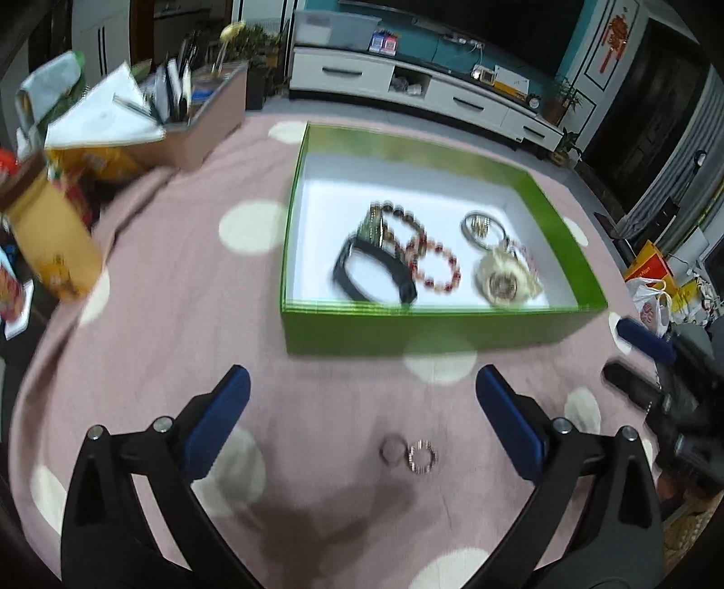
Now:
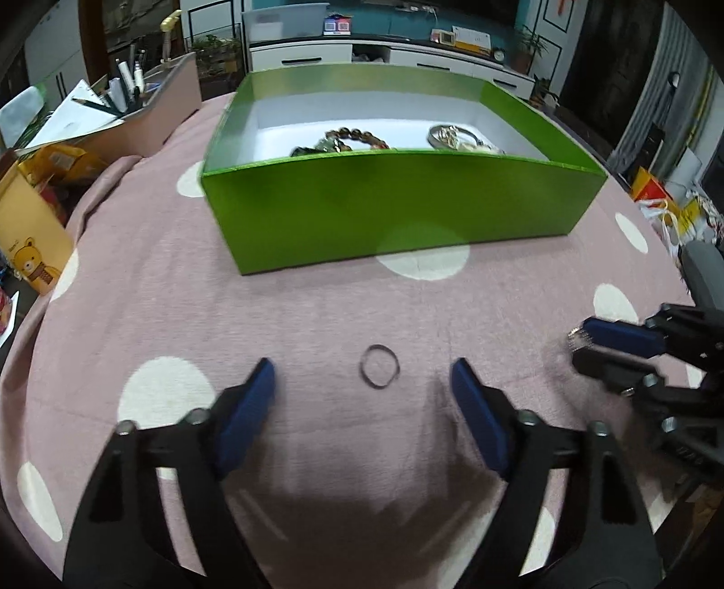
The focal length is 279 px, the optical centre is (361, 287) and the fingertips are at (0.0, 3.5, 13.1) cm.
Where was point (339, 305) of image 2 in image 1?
[368, 398]
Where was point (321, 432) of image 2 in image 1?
[345, 497]
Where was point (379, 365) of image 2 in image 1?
[394, 451]
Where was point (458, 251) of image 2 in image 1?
[467, 357]
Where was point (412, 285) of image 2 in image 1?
[427, 387]
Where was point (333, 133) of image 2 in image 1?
[377, 208]
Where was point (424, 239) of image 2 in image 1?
[443, 349]
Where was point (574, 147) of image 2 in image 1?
[587, 272]
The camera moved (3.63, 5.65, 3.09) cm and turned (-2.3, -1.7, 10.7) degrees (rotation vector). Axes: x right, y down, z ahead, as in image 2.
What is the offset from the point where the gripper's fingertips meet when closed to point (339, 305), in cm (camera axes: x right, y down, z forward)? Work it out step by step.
Match in image 1: (368, 398)
Lens distortion: too large to triangulate
Depth by eye ≈ 15.4 cm
Right of the camera = (x - centre x) × depth / focal length = (339 - 361) × 15.4 / 279 = -1.2 cm
Down from the camera = (y - centre y) × depth / focal length = (305 - 287) × 15.4 / 279 = 1.0 cm
From the fingertips = (right, down, depth) - fingertips = (-1.2, 1.0, 15.4) - (0.0, 3.5, 13.1) = (-1.2, -2.5, 2.3) cm
Between the fingers? no
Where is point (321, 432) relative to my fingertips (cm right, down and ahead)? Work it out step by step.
Match in image 1: (345, 497)
Lens distortion: too large to triangulate
Depth by eye ≈ 11.6 cm
Right of the camera ≈ -1.9 cm
Down from the camera ≈ 6.7 cm
From the fingertips = (right, down, depth) - fingertips = (-1.9, 6.7, 11.6) - (0.0, 3.5, 13.1) = (-1.9, 3.2, -1.5) cm
Between the fingers? no
